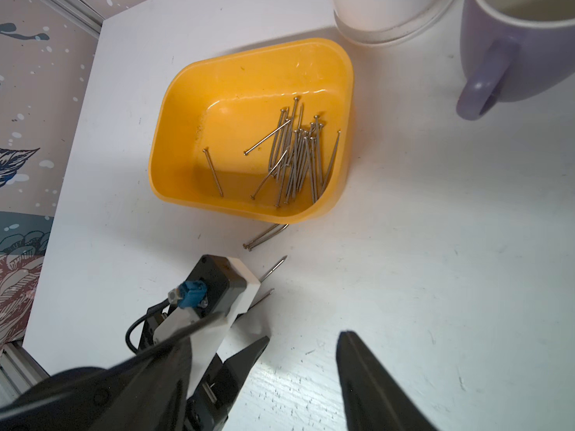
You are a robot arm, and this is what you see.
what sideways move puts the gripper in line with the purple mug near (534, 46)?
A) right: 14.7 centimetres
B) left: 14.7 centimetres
A
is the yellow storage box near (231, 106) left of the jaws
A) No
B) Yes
B
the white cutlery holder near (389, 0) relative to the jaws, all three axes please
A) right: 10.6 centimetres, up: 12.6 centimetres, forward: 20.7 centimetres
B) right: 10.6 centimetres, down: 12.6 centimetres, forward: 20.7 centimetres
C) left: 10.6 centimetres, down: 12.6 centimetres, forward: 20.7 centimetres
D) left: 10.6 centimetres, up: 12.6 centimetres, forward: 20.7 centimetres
A
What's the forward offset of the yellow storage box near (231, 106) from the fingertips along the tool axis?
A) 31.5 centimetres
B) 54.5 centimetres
A
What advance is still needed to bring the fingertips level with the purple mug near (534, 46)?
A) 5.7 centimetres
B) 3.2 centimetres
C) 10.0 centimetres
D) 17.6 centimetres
C
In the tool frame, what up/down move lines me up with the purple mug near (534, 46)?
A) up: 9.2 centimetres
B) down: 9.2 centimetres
A
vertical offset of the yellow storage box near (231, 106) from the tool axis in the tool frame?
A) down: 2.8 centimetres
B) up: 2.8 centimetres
B
